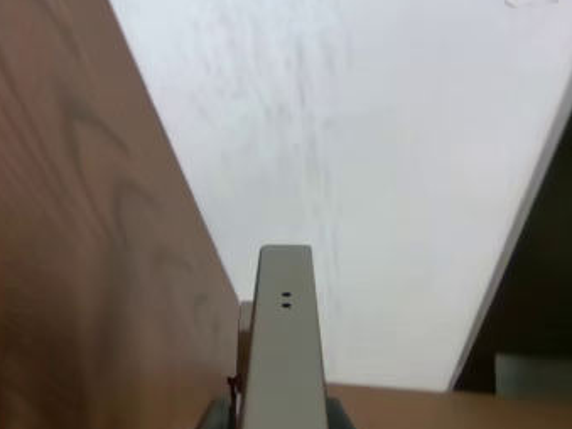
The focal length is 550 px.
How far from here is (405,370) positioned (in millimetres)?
1003

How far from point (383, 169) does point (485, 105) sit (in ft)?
0.400

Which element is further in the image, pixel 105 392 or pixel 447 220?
pixel 447 220

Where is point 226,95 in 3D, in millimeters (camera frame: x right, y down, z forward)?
(-53, -107, 498)

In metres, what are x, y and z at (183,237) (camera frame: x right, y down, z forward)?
(-0.113, 0.026, 0.608)

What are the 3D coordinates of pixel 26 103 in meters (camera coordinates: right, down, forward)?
(-0.157, -0.067, 0.334)

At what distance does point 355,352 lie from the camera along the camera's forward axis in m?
0.963

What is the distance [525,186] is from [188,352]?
1.365ft

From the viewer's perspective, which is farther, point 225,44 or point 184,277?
point 184,277

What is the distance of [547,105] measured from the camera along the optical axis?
45.2 cm

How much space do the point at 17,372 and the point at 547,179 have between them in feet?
1.688

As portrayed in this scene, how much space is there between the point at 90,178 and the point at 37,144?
66mm

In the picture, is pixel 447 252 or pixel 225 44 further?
pixel 447 252

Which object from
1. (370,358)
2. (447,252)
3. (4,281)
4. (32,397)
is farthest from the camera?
(370,358)

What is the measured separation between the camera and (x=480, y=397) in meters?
1.025

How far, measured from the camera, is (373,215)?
2.028 feet

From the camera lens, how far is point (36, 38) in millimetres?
341

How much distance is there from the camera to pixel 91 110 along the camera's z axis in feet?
1.341

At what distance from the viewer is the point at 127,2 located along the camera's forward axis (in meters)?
0.429

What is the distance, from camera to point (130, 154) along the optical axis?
474 millimetres

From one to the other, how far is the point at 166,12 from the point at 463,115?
0.261 meters

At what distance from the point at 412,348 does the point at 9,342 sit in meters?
0.717

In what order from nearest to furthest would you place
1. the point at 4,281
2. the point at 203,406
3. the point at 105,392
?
1. the point at 4,281
2. the point at 105,392
3. the point at 203,406
